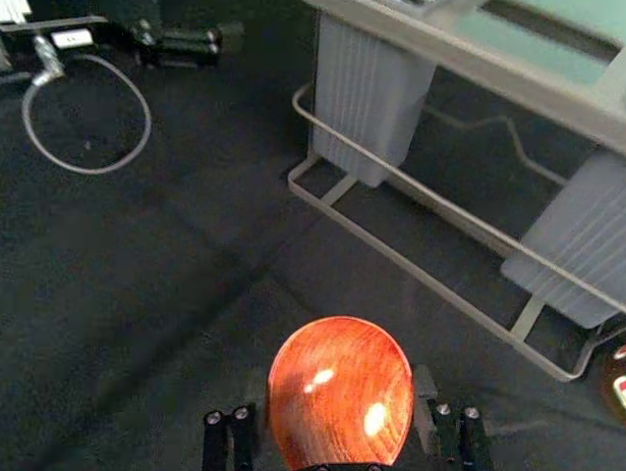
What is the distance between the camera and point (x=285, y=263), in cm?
approximately 28.8 centimeters
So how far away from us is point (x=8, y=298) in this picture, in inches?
approximately 10.4 inches
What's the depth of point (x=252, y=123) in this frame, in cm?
approximately 36.8 centimeters
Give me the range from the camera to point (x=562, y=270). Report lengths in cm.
approximately 20.4 centimeters
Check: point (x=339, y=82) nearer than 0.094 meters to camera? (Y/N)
N
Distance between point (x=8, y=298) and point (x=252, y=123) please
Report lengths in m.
approximately 0.232 meters
